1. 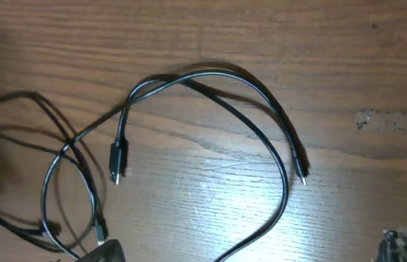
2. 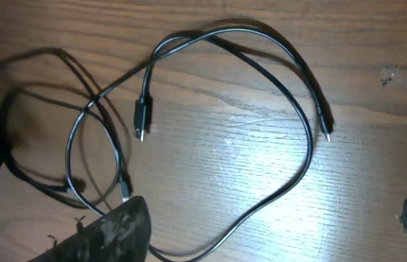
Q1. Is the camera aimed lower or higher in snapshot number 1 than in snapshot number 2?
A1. Higher

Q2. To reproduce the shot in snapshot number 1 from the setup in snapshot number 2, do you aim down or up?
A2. Up

